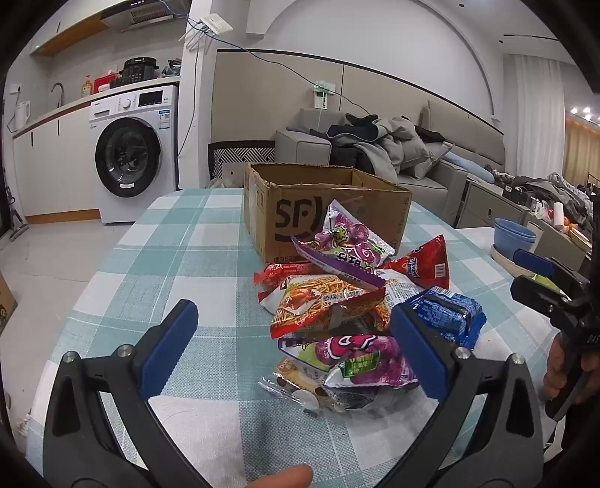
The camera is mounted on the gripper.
How far does the purple bag located at [345, 240] lie from the point of view of this shot?
A: 0.27m
B: 0.43m
C: 0.17m
D: 0.11m
A
Can you tell how far the open cardboard box located at [321, 210] is from the camera?
A: 0.31m
B: 0.53m
A
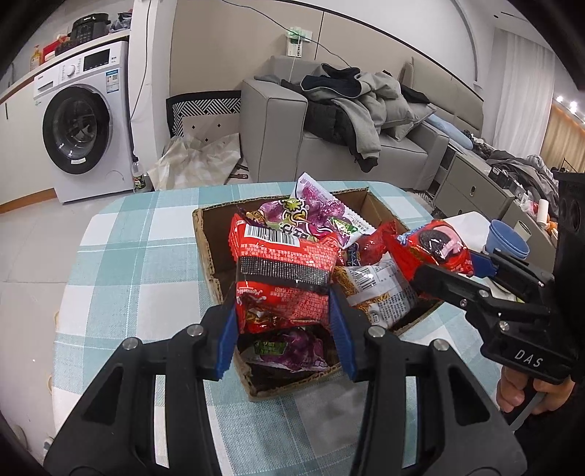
How far does the cardboard box located at [206, 252] lie from the point of view of this shot?
A: 0.19m
B: 0.39m
A
Can you tell how far the red barcode snack bag located at [283, 263] is from the camera?
A: 0.12m
B: 0.08m
A
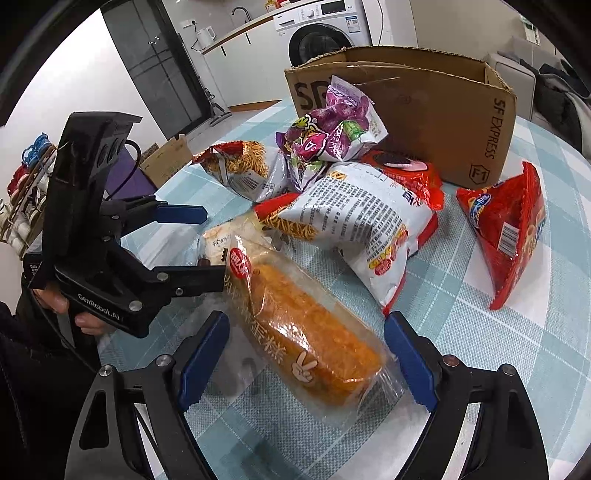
How far does pixel [419, 120] lie from the point of view of this shot?
A: 0.16m
B: 0.30m
A
Can you tell how far the open SF cardboard box located at [436, 111] is from the camera?
A: 0.14m
B: 0.24m
C: 0.08m
D: 0.40m
A
